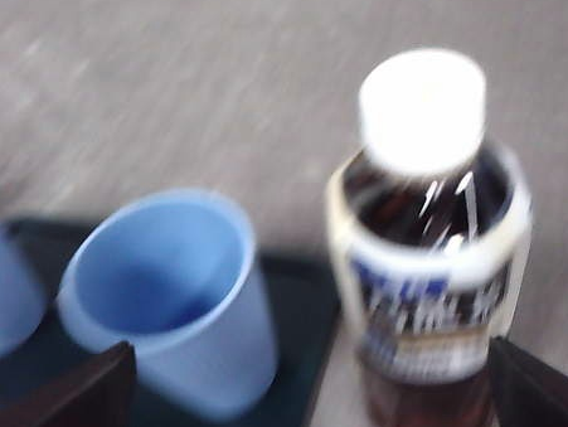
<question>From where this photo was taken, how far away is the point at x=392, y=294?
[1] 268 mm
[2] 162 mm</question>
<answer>2</answer>
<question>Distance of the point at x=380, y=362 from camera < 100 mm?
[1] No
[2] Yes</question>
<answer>1</answer>
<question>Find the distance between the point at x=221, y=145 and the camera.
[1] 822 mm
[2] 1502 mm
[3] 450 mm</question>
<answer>3</answer>
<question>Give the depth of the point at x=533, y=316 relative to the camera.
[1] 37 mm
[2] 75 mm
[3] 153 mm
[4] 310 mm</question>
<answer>4</answer>
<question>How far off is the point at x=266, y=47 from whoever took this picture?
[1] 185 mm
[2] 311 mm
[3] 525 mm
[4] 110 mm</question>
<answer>3</answer>
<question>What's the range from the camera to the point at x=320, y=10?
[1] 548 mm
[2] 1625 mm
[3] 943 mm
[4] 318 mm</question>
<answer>1</answer>
